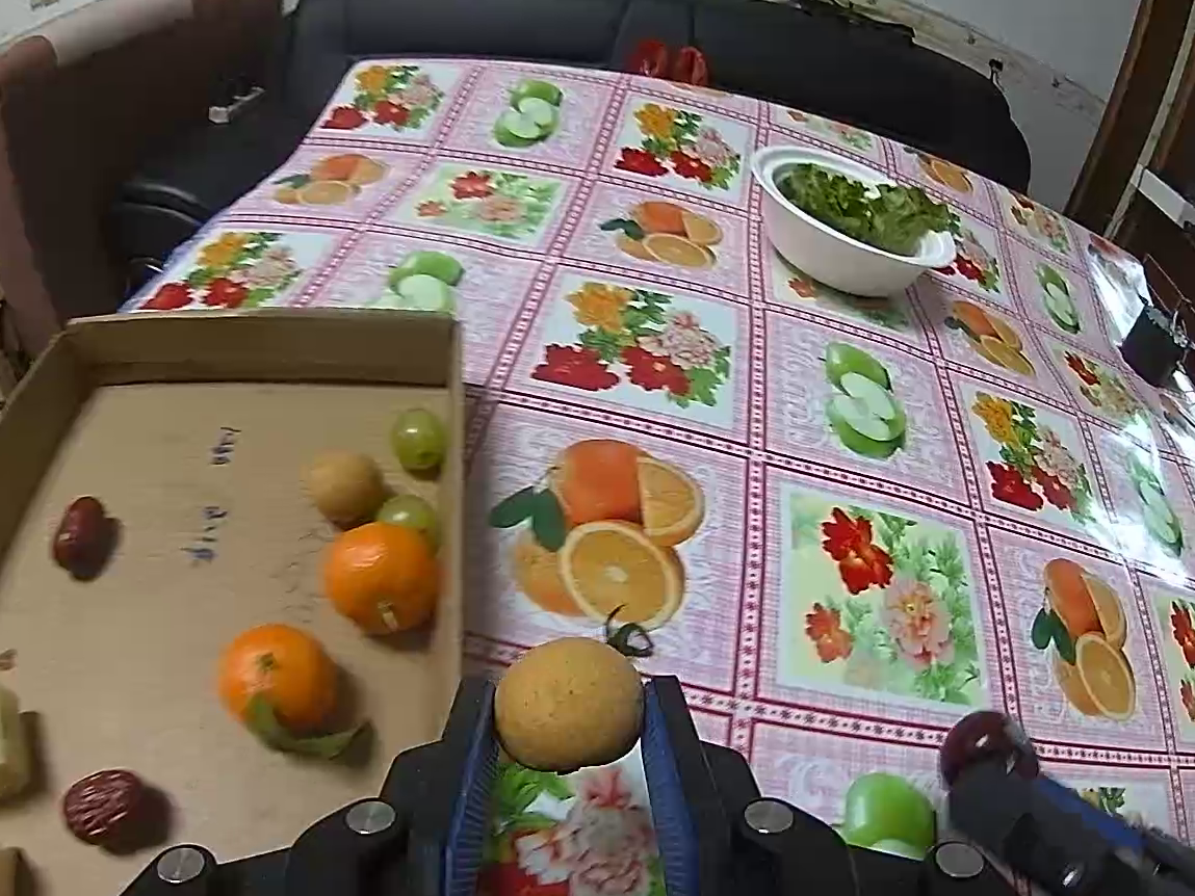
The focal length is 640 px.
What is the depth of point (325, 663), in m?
0.173
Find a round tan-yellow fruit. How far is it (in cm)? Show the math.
Position in the image: (573, 700)
Edges: (494, 704), (642, 704)
Size in pixels = 642 - 494 = 148 px
Physical size ~ 2.7 cm
Depth = focal length * physical size / size in pixels = 640 * 2.7 / 148 = 11.7 cm
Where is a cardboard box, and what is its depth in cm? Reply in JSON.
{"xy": [180, 418], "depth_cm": 24.8}
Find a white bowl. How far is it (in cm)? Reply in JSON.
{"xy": [845, 263], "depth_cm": 33.6}
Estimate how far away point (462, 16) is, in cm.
108.5
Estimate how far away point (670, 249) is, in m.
0.374
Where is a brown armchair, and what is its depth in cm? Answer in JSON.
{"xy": [87, 123], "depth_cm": 79.2}
